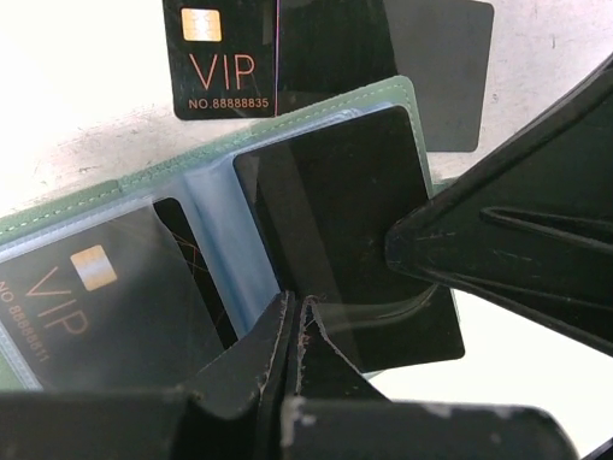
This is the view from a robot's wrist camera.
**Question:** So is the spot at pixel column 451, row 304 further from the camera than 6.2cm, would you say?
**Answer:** Yes

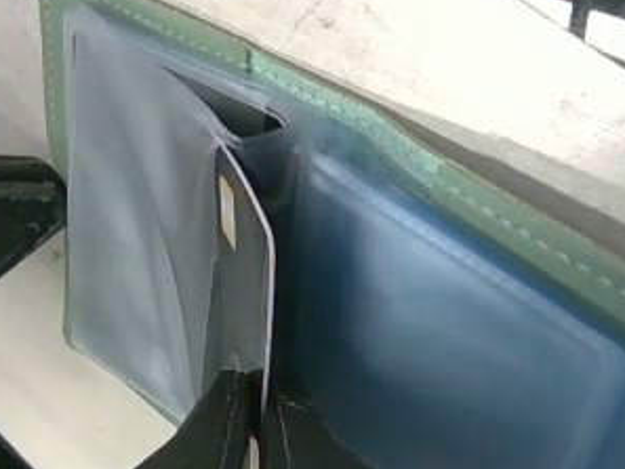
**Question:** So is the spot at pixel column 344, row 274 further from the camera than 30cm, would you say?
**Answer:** No

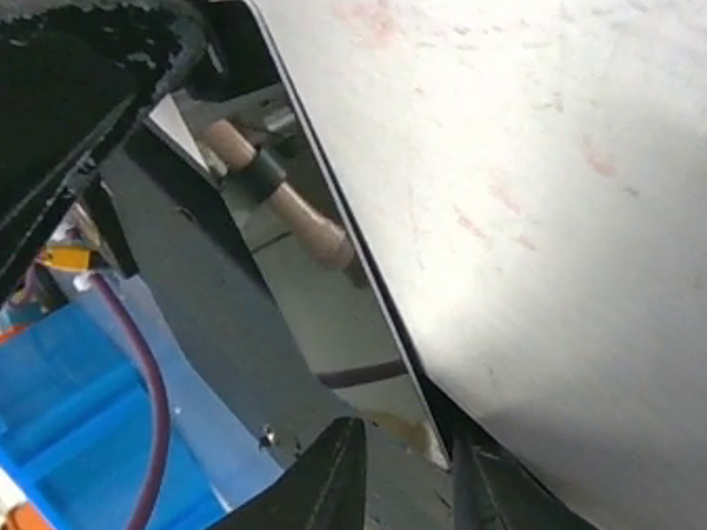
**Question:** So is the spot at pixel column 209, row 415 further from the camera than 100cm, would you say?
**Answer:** No

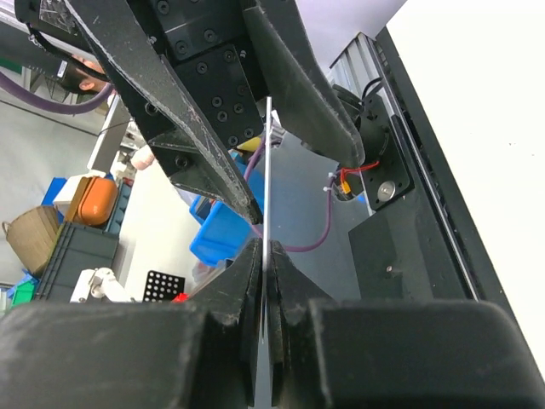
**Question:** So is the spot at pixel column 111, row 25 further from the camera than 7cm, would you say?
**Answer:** Yes

